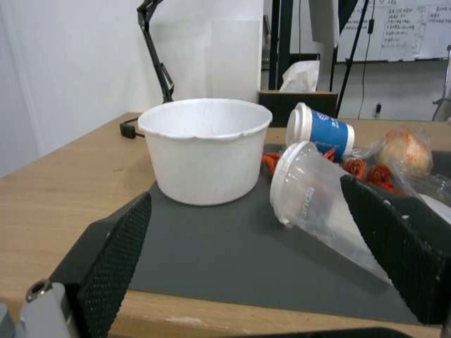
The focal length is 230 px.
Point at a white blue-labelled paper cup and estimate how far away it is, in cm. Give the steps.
Location: (309, 125)
Edge pixels: (288, 122), (354, 137)
Size in the image = sqrt((354 - 288)**2 + (137 - 122)**2) = 68 px
True size ~ 13.1 cm
Depth = focal length * true size / size in the image = 230 * 13.1 / 68 = 44.3 cm
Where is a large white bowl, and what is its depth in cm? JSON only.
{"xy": [206, 142], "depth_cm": 30.3}
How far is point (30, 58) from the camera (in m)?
0.810
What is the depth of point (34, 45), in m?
0.796
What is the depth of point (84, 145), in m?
0.581
